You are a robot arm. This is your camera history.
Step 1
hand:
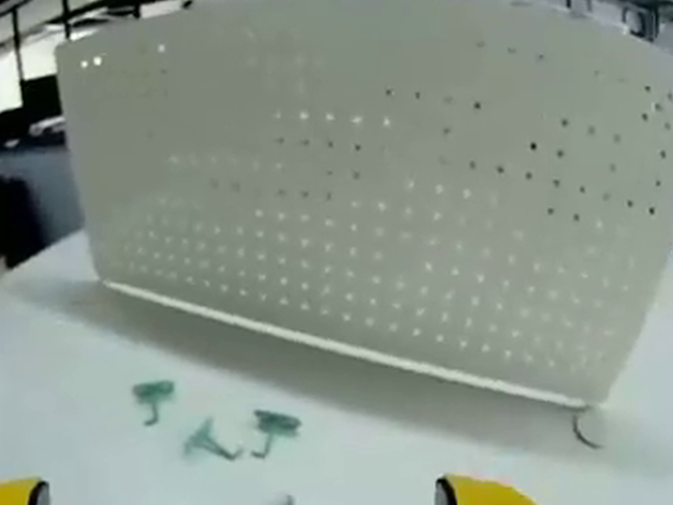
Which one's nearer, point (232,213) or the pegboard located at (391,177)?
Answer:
The pegboard located at (391,177)
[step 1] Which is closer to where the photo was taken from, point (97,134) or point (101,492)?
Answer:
Point (101,492)
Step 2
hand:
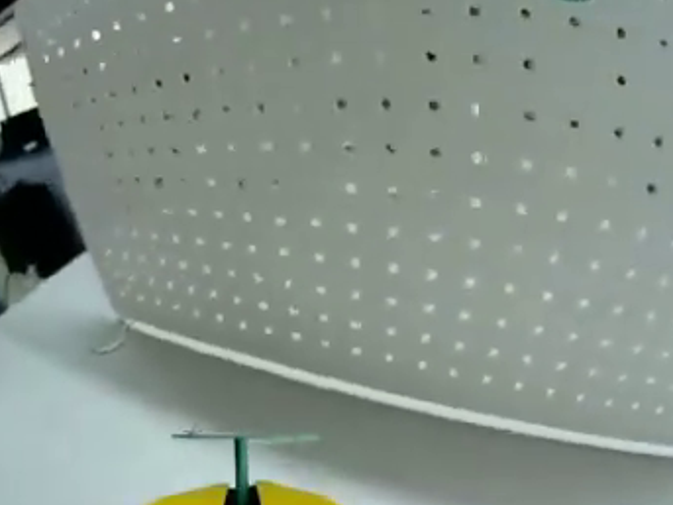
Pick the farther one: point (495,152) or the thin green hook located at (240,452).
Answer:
Point (495,152)
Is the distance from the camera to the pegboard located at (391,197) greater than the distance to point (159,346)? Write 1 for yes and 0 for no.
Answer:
0
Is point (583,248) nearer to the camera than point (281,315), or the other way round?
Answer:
Point (583,248)
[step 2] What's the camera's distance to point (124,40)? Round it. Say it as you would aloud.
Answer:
Twenty-four centimetres
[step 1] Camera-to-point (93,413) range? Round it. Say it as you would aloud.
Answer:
Thirty-four centimetres
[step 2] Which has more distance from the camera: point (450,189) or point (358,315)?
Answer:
Point (358,315)
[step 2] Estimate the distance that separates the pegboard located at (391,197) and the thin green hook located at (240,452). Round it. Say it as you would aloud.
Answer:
Seventeen centimetres
